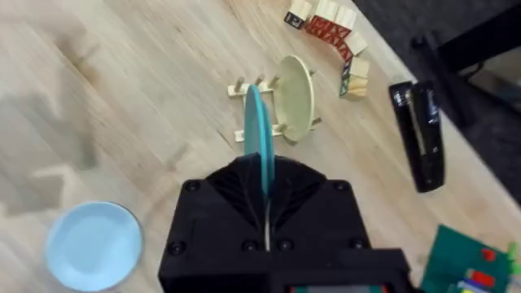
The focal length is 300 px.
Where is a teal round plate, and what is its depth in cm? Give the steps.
Pixel: (94, 239)
Edges: (63, 215), (125, 277)
Size in pixels = √((125 - 63)² + (277 - 215)²) = 88 px
Actual size ≈ 11.3 cm
Distance = focal length · actual size / size in pixels = 300 · 11.3 / 88 = 38.5 cm
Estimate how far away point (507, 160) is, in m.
1.587
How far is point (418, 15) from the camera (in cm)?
157.8
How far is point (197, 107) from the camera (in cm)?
43.8
